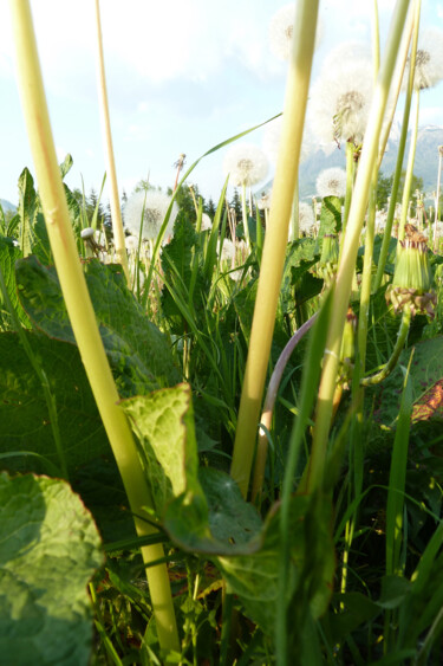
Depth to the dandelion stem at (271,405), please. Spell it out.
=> Ten inches.
